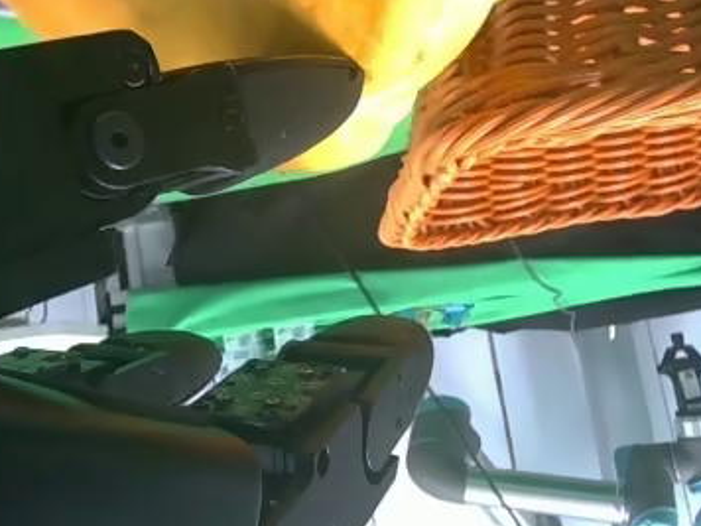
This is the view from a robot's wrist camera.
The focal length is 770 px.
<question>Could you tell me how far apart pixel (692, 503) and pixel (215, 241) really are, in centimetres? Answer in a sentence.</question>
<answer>The 3D distance between pixel (692, 503) and pixel (215, 241) comes to 130.1 cm.</answer>
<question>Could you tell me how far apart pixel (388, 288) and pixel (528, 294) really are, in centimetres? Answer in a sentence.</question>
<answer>The 3D distance between pixel (388, 288) and pixel (528, 294) comes to 17.2 cm.</answer>
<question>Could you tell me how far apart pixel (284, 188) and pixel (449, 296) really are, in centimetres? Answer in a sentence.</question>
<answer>The 3D distance between pixel (284, 188) and pixel (449, 296) comes to 21.5 cm.</answer>
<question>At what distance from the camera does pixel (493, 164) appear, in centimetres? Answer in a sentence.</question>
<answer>The camera sees pixel (493, 164) at a depth of 35.3 cm.</answer>
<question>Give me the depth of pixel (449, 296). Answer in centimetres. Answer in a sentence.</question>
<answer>Seen from the camera, pixel (449, 296) lies at a depth of 85.1 cm.</answer>
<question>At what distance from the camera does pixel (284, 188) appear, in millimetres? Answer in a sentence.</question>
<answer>The estimated depth of pixel (284, 188) from the camera is 847 mm.</answer>
